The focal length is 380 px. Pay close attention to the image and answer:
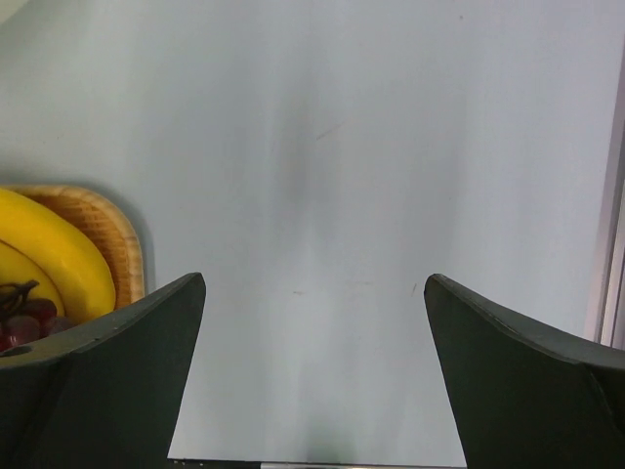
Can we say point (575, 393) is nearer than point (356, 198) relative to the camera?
Yes

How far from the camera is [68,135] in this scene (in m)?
0.321

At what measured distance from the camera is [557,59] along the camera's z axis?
1.084 ft

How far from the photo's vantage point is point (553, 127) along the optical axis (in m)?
0.336

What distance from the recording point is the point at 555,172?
340 mm

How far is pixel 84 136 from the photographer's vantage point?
321 mm

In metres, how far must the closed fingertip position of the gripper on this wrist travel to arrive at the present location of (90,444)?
0.088

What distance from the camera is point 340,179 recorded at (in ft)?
1.092

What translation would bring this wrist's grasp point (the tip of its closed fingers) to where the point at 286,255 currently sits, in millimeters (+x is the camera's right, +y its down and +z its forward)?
(-21, 3, 188)

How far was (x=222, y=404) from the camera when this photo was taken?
348mm

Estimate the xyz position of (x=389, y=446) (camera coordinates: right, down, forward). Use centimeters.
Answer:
(7.3, 20.2, 35.9)

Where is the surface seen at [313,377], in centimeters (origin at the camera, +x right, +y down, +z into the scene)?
(0.2, 13.2, 35.0)

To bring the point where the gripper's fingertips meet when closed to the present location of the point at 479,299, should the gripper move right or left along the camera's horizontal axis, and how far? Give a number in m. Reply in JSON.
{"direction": "right", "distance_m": 0.050}

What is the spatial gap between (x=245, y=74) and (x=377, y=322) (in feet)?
0.796

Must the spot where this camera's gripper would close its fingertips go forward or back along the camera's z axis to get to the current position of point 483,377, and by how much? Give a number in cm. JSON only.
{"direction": "back", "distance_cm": 5.2}

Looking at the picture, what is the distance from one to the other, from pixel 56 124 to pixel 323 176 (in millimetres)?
226

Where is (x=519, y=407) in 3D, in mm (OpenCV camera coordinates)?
(44, 38, 81)

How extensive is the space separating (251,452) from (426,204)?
0.278 m

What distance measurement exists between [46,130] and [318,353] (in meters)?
0.299

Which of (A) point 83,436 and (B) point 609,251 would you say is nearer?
(A) point 83,436

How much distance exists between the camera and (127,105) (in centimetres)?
32.0

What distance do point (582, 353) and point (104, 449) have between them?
0.330 ft

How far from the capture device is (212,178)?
12.92 inches

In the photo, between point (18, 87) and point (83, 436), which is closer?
point (83, 436)

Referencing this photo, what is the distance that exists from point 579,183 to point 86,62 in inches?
17.22
